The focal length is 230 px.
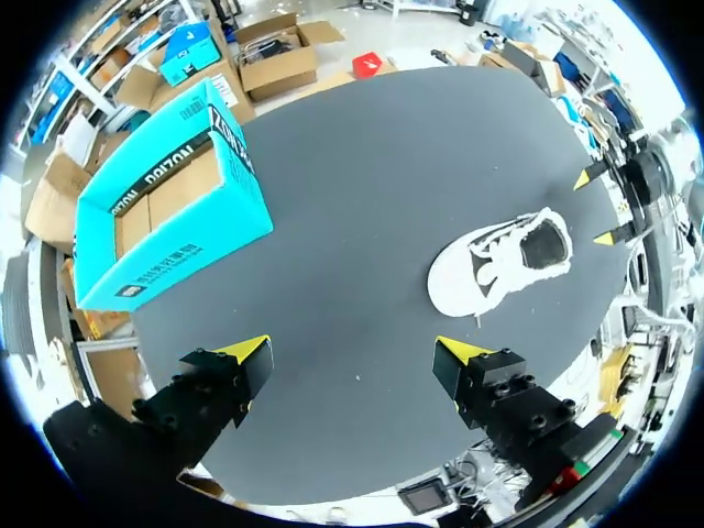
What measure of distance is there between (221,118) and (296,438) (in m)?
0.45

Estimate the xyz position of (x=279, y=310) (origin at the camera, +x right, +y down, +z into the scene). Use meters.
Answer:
(-0.098, 0.070, 0.292)

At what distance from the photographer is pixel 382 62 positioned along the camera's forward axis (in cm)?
103.6

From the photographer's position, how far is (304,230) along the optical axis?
309 mm

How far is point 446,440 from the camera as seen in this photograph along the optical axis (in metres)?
0.26

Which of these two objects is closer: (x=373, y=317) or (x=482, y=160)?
(x=373, y=317)

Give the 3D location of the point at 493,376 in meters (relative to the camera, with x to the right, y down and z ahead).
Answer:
(0.048, 0.041, 0.062)

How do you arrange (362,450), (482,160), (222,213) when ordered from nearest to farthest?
(222,213), (362,450), (482,160)

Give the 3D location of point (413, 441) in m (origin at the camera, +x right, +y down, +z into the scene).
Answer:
(0.088, 0.275, 0.260)

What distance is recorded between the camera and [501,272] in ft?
0.73

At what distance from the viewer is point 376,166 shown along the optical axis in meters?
0.33

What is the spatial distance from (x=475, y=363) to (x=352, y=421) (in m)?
0.28

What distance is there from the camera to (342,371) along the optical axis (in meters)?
0.28

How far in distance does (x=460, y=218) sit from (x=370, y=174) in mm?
147

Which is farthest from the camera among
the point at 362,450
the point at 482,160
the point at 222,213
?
the point at 482,160

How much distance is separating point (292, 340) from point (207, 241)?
0.17 m

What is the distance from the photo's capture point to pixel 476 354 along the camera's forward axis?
0.262 feet

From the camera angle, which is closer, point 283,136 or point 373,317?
point 373,317

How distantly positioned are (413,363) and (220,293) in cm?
28.7

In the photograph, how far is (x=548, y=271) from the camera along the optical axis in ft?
0.66

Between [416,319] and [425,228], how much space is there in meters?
0.12

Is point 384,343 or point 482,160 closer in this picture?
point 384,343

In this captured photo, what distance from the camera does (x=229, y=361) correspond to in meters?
0.07
